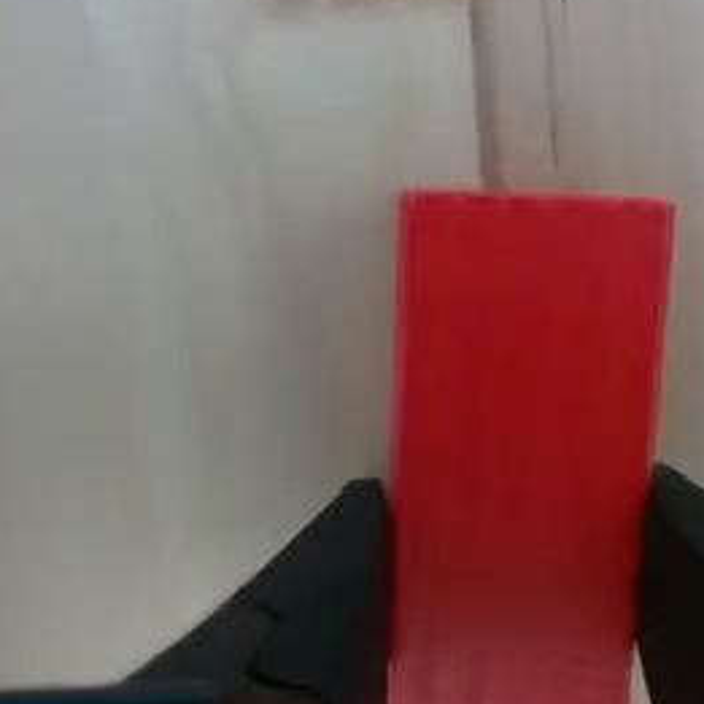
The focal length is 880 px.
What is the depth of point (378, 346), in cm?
10.2
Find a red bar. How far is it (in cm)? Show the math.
Location: (530, 279)
Edges: (395, 516), (640, 524)
Size in the image = sqrt((640 - 395)^2 + (524 - 516)^2) = 245 px
True size: about 2.6 cm
Distance from the camera = focal length * true size / size in the image = 880 * 2.6 / 245 = 9.3 cm
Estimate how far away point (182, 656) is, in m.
0.064
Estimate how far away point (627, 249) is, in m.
0.090
